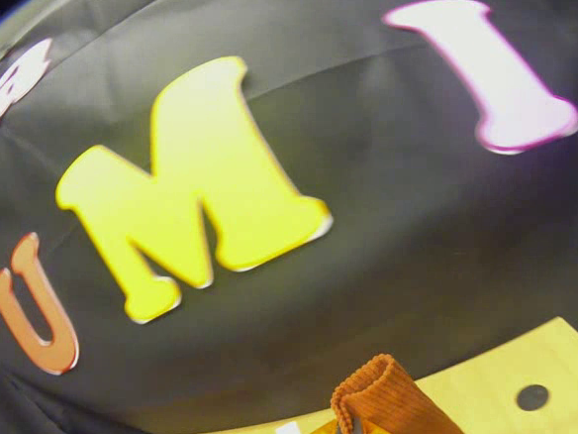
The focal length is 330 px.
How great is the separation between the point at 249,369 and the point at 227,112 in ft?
1.559

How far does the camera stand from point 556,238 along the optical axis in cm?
39.1

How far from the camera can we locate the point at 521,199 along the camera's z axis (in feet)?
1.289

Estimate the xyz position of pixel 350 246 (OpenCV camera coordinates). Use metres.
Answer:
(0.086, 0.046, 0.438)

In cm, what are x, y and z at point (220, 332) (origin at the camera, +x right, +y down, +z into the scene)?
(-12.1, 20.9, 48.9)

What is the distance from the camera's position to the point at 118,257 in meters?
0.482

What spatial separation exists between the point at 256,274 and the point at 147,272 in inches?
7.34

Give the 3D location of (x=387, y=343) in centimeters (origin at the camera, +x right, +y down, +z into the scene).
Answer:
(15.9, 23.3, 46.7)

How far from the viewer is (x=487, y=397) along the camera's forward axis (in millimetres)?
345

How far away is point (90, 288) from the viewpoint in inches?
19.78

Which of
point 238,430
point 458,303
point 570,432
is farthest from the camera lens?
point 238,430

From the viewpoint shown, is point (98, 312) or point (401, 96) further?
point (98, 312)

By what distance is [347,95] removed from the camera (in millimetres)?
409

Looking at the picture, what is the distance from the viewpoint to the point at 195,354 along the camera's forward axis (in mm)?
506

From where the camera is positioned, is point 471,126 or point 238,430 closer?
point 471,126

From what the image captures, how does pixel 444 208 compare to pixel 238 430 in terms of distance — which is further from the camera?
pixel 238 430

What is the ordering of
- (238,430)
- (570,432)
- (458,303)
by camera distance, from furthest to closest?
(238,430) → (458,303) → (570,432)

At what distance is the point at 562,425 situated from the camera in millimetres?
212

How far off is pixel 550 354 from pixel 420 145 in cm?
44.2

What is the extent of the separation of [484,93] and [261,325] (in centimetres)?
53.2

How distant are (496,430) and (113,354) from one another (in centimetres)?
70.0

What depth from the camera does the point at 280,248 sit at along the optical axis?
446 millimetres

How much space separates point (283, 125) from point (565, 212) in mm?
470
